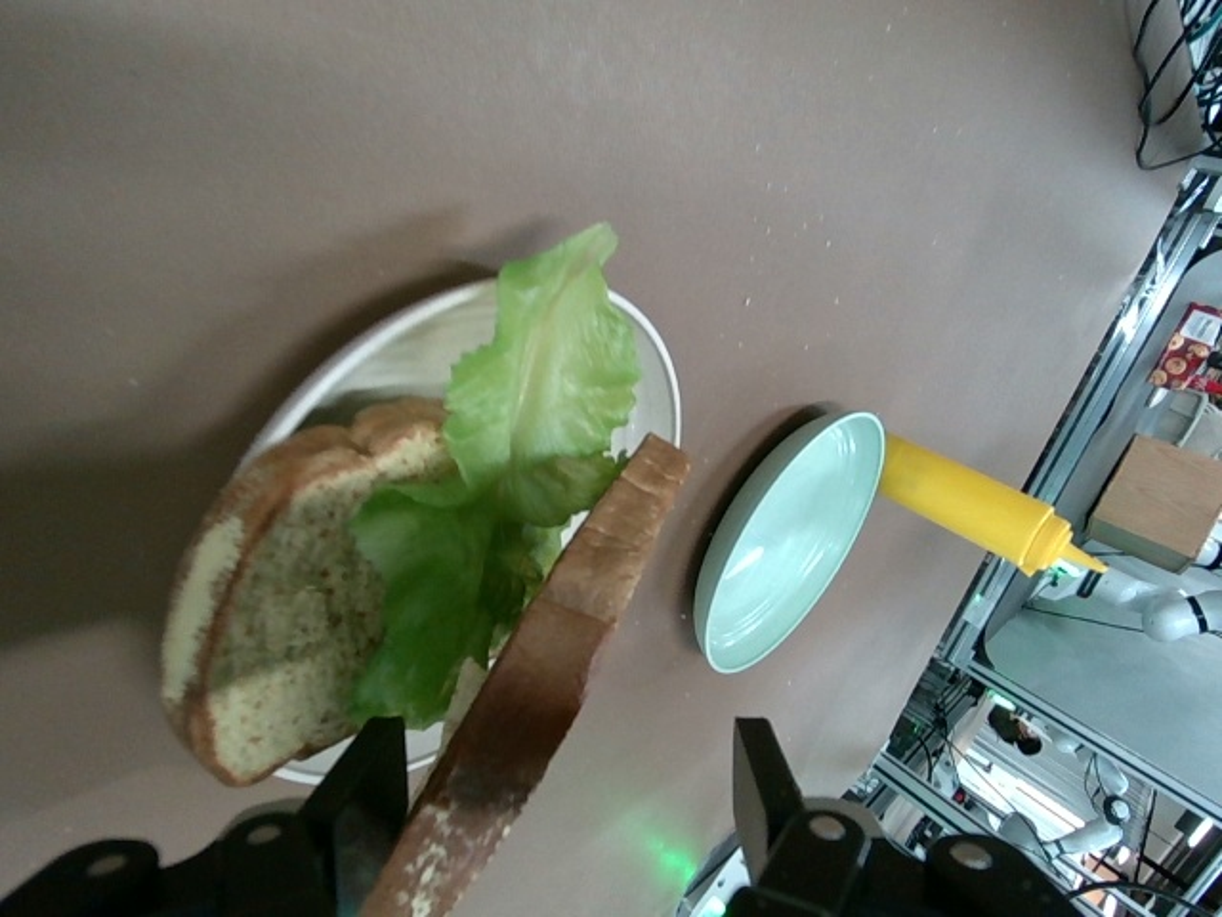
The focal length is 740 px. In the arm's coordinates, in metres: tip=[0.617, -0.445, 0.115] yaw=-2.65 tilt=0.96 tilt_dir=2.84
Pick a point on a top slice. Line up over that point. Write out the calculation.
Top slice: pixel (543, 669)
Where the gripper would land: (387, 570)
Offset right in the picture ≈ -0.001 m
Offset up in the picture ≈ 0.027 m (measured in the arm's xy plane; from this camera angle, the point appears below the landing spot)
Picture right, in the arm's axes = (cos(yaw), sin(yaw)) = (cos(-2.65), sin(-2.65)) = (-0.882, -0.472)
Picture up, in the arm's axes = (-sin(yaw), cos(yaw)) = (0.472, -0.882)
Move = offset right × picture right + offset up × picture up = -0.001 × (-0.882, -0.472) + 0.027 × (0.472, -0.882) = (0.014, -0.023) m
Target = tip + move = (0.617, -0.445) + (0.014, -0.023) = (0.631, -0.468) m
Length of the move = √(0.014² + (-0.023)²) = 0.027 m
Lined up before the move (within 0.02 m)? 0.027 ≥ 0.02, so no
